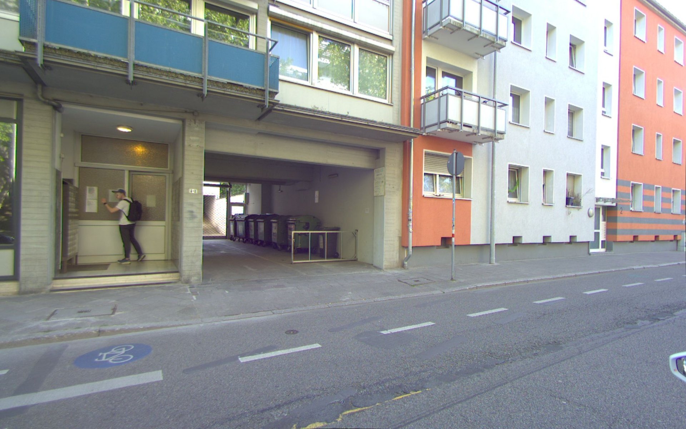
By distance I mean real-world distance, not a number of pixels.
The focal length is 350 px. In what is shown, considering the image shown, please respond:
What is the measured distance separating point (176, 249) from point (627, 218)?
2029 cm

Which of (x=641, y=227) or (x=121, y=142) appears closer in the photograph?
(x=121, y=142)

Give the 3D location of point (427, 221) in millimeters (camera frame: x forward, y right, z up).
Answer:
(10709, 2491, -139)

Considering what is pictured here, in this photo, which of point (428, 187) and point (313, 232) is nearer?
point (428, 187)

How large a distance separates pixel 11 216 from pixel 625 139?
75.1 ft

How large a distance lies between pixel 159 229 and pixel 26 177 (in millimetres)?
3485

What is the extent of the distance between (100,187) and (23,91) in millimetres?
3016

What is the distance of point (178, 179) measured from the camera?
7.54 meters

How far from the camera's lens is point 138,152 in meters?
9.14

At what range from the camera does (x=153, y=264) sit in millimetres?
9356

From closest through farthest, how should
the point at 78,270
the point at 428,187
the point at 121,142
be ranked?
the point at 78,270
the point at 121,142
the point at 428,187

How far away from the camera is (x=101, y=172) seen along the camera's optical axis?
8.73 metres

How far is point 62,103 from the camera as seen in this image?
6.55 metres

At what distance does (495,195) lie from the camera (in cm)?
1230

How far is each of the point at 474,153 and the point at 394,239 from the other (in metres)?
4.16

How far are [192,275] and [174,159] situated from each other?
2.72 meters

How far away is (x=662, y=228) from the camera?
64.4ft

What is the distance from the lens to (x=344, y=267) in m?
9.59

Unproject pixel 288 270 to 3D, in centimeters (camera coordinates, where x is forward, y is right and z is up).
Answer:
(893, -144, -131)

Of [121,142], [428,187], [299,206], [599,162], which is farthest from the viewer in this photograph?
[599,162]

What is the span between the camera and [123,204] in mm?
8452

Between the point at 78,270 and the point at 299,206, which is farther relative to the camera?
the point at 299,206

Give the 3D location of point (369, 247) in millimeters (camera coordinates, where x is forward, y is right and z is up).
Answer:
(10910, 744, -909)
